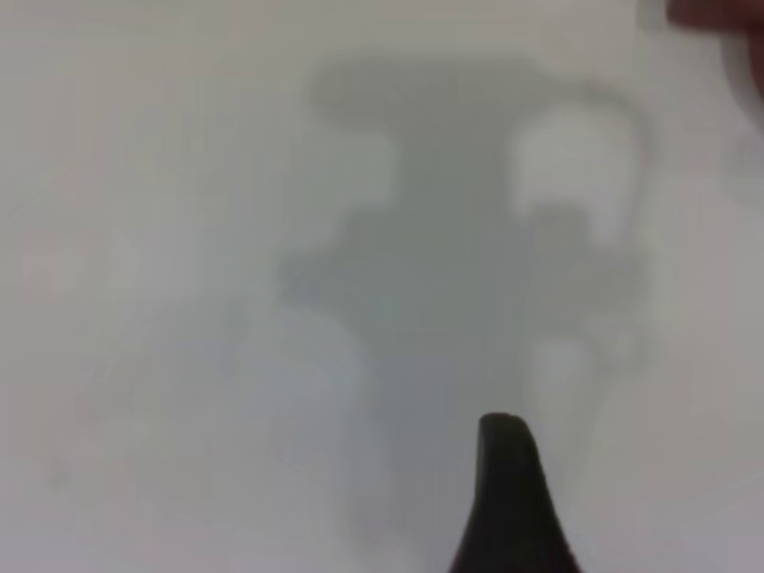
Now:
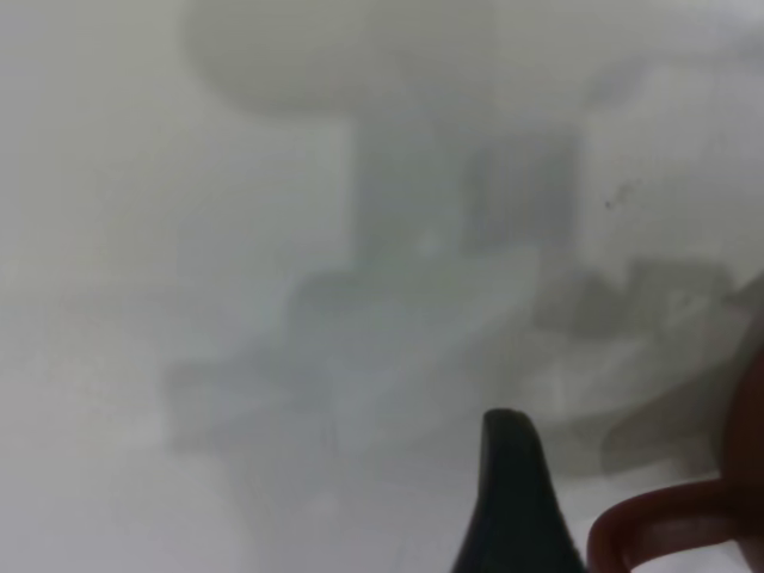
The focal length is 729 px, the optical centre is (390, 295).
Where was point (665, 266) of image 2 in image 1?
out of view
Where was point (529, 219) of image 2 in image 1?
out of view
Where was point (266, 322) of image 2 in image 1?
out of view
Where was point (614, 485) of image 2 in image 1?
out of view
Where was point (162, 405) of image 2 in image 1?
out of view
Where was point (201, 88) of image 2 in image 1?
out of view
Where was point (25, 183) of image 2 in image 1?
out of view
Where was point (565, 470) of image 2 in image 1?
out of view
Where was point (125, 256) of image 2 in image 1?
out of view
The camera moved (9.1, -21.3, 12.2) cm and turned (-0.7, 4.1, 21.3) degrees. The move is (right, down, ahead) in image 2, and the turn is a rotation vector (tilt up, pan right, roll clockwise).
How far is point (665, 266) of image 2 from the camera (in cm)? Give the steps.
Match in image 1: out of view, so can't triangulate
Depth: about 17.6 cm
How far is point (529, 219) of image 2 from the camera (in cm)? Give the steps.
Match in image 1: out of view, so can't triangulate
Depth: about 17.1 cm
